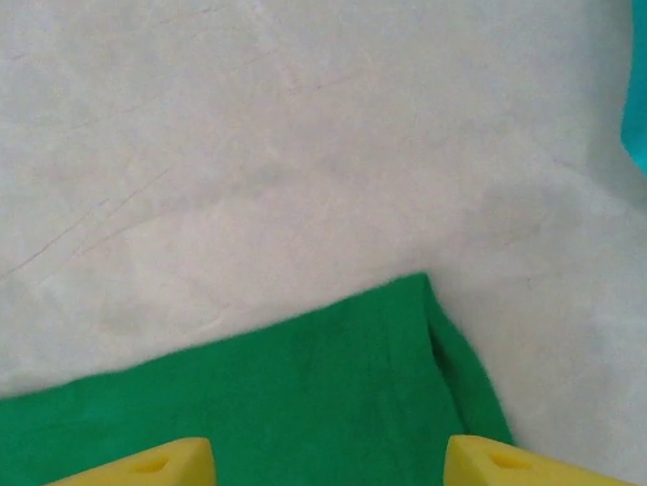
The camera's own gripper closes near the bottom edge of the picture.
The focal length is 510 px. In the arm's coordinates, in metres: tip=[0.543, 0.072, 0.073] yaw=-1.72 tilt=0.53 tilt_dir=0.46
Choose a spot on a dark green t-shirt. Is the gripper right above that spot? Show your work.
Dark green t-shirt: at (301, 412)
Going straight down, the gripper lands at: (385, 391)
Offset right in the image ≈ -0.026 m
Offset up in the image ≈ -0.009 m
Image right, in the arm's axes = (cos(yaw), sin(yaw)) = (cos(-1.72), sin(-1.72)) = (-0.149, -0.989)
Image up, in the arm's axes = (-sin(yaw), cos(yaw)) = (0.989, -0.149)
Move = offset right * image right + offset up * image up = -0.026 * (-0.149, -0.989) + (-0.009) * (0.989, -0.149) = (-0.005, 0.027) m
Target = tip + move = (0.543, 0.072) + (-0.005, 0.027) = (0.538, 0.099) m
Distance to move = sqrt((-0.005)^2 + 0.027^2) = 0.027 m
Lined up (within 0.02 m)? 0.027 >= 0.02, so no
